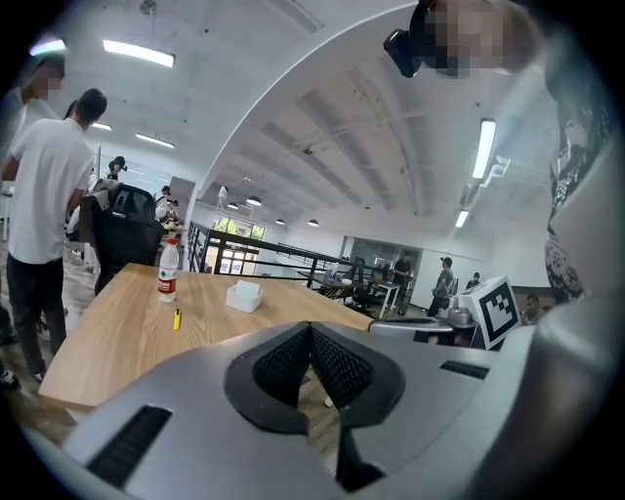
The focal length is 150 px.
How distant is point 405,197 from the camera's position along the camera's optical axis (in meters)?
4.142

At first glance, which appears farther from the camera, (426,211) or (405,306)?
(426,211)

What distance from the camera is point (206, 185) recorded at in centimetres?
353.5

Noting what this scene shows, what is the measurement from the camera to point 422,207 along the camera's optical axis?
13.572 feet

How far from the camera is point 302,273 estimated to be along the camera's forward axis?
2110 millimetres

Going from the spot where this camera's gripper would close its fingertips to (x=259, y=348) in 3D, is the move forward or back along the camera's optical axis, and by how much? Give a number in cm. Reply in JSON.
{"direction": "back", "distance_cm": 4.7}

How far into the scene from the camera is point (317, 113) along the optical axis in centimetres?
212.6

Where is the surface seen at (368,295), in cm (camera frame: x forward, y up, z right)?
(279.1, -90.2, 116.6)

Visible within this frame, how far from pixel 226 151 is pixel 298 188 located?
3772 millimetres

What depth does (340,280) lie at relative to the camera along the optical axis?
1908 millimetres

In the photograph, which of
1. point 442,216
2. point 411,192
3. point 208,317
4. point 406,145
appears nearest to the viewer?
point 208,317

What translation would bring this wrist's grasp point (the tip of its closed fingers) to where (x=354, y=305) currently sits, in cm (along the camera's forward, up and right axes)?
(288.7, -112.0, 92.3)

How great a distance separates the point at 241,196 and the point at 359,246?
210.65 inches

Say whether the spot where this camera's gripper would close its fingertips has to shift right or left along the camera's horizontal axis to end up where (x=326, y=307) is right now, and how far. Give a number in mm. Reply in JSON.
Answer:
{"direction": "right", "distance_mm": 88}

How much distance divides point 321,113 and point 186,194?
463.1 cm

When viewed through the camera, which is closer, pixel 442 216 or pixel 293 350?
pixel 293 350

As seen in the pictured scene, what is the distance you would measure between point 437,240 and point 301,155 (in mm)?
5024

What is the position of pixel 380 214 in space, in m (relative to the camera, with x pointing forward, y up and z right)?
(5.169, 1.371, 2.622)

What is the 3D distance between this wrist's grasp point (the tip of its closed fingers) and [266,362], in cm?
6.0

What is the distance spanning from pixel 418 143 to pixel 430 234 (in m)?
3.363

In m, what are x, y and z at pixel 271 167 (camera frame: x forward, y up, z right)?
(4.232, 2.638, -1.221)

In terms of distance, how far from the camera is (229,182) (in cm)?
525.7

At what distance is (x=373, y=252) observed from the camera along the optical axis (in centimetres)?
517.9

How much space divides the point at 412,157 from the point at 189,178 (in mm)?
6238

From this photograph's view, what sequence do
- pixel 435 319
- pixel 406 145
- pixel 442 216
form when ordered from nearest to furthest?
pixel 435 319 → pixel 406 145 → pixel 442 216

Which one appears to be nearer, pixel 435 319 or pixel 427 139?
pixel 435 319

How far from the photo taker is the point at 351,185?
14.934 feet
